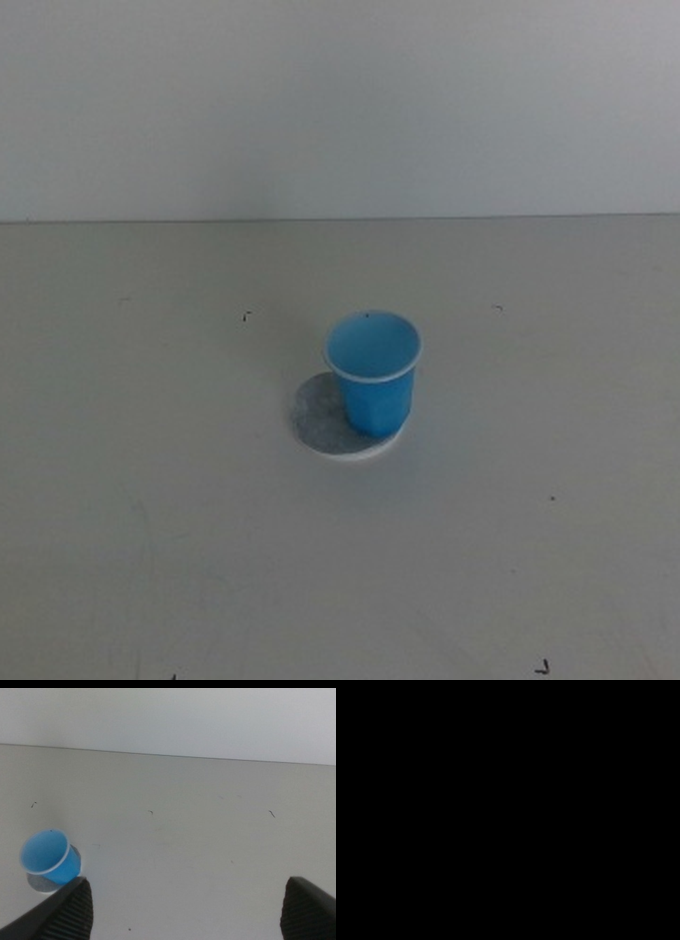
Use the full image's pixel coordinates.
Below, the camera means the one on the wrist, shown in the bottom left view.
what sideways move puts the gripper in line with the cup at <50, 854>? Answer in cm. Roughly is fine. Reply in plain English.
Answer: The TCP must translate sideways to align with the cup at <50, 854>, by 19 cm to the left.
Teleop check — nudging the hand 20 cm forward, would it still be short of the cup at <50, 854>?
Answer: yes
